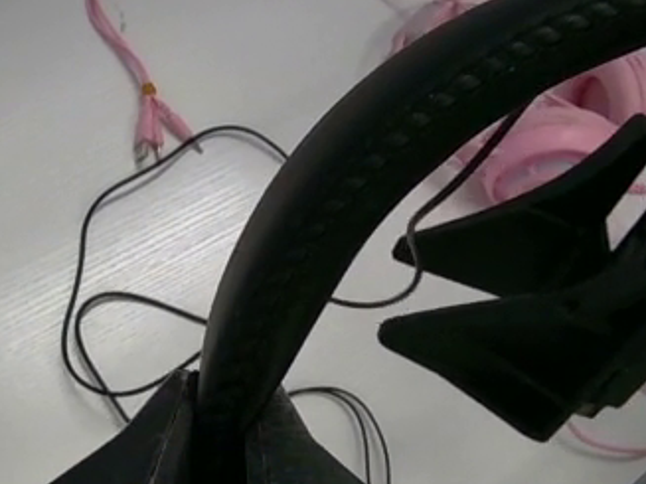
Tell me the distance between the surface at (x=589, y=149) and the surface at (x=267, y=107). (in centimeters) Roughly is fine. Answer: 24 centimeters.
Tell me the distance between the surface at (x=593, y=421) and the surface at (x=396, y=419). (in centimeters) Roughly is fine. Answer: 16 centimeters.
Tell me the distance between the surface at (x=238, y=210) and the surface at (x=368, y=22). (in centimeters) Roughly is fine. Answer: 22 centimeters.
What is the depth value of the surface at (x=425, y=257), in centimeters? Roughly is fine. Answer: 37 centimeters.
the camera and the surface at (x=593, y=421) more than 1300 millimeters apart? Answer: No.
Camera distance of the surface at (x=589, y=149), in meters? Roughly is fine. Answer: 0.57 meters.
